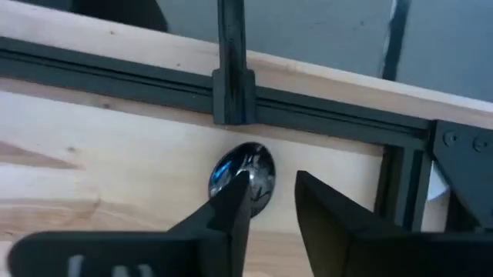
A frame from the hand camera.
Quick one: lateral offset from the jaws to the spoon @ (249, 158)?

11 millimetres to the left

How much reach is still needed along the approach axis to get level with the spoon @ (249, 158)?
A) 56 millimetres B) 38 millimetres C) 81 millimetres

B

